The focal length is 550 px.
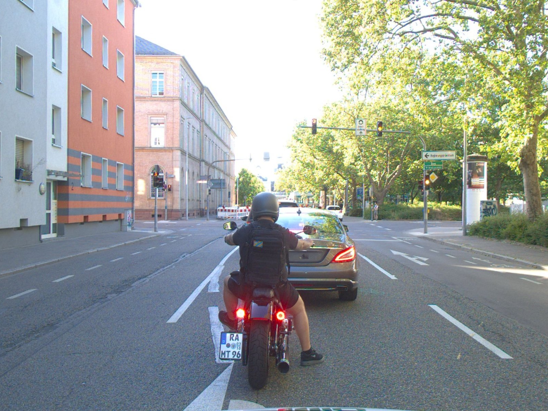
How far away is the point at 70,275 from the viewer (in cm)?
1236

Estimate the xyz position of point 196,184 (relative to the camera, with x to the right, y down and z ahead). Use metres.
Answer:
(-8.05, -2.11, 57.53)

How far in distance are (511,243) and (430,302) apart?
13738 mm

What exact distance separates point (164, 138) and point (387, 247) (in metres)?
32.8

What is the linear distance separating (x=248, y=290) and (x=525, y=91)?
57.2 ft

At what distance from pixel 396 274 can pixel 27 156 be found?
13311mm

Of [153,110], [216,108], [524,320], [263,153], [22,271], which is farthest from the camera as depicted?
[216,108]

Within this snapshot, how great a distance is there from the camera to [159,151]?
4847 centimetres

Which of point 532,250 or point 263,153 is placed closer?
point 532,250

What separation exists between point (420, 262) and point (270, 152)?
1492 inches

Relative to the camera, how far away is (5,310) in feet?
27.3

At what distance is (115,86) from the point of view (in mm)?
28078

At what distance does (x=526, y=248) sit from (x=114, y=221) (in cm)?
1942

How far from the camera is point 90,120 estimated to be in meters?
24.7

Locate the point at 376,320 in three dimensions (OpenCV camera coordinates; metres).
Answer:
(1.38, 1.47, 7.39)

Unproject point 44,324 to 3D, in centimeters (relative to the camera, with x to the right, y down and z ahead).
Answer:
(-299, 148, 732)

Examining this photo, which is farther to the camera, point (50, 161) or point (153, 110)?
point (153, 110)

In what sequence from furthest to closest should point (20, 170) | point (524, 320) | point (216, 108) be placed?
point (216, 108) → point (20, 170) → point (524, 320)

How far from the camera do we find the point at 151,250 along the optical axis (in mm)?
18678

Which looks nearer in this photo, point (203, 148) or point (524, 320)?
point (524, 320)

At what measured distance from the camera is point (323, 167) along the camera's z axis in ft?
239

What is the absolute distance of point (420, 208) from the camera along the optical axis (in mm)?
52090

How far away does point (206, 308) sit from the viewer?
27.5 feet
